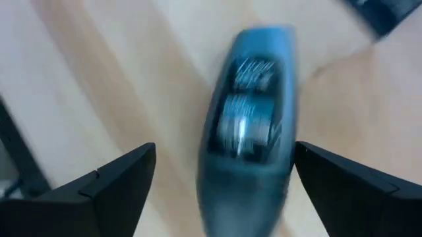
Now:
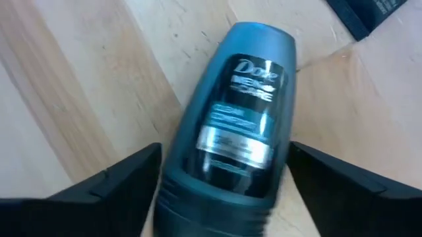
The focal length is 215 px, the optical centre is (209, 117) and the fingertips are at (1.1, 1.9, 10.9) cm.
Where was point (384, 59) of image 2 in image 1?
[403, 55]
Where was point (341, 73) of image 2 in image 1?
[362, 71]
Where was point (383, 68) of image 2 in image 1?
[402, 63]
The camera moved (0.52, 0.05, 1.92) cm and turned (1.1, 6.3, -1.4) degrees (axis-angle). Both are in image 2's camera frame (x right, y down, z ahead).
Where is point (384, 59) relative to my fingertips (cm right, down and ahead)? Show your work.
In image 1: (403, 55)
Lens distortion: small
With the camera's turn undone = (403, 55) rotated by (-1.1, -6.3, 1.4) degrees = (364, 69)
Disparity in x = 364 - 384 = -20 px
Pixels from centre = 364 - 209 = 155 px
Depth = (focal length * move right - pixels from centre * move ahead) / disparity = (215 * 0.52 - 155 * 1.92) / (-20) = (111.8 - 297.6) / (-20) = -185.8 / (-20) = 9.3 cm
Right of the camera: about 7.7 cm
Down from the camera: about -2.6 cm
Offset = (right, down, depth) - fingertips = (7.7, -2.6, 9.3) - (1.1, 1.9, 10.9) = (6.6, -4.5, -1.6) cm
Between the fingers? no
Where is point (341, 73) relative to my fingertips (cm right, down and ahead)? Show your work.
In image 1: (362, 71)
Lens distortion: small, but the point shifts too little to triangulate reliably
Depth: about 10.0 cm
Right of the camera = (x - centre x) * depth / focal length = (341 - 209) * 10.0 / 215 = 6.1 cm
Down from the camera = (y - centre y) * depth / focal length = (73 - 117) * 10.0 / 215 = -2.0 cm
Offset = (right, down, depth) - fingertips = (6.1, -2.0, 10.0) - (1.1, 1.9, 10.9) = (5.0, -3.9, -0.9) cm
Between the fingers? no
